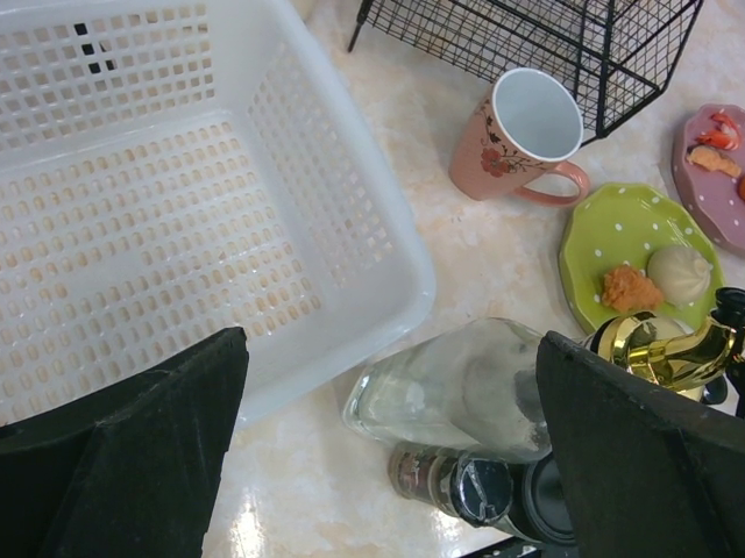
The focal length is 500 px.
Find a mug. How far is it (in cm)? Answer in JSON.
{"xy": [496, 169], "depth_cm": 39.8}
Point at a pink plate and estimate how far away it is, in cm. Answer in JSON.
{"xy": [736, 227], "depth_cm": 56.1}
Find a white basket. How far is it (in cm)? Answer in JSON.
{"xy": [147, 200], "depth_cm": 36.5}
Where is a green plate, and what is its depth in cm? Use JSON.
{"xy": [630, 221], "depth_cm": 51.1}
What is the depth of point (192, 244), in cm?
36.7
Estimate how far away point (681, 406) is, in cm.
8.9
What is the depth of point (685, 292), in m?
0.471
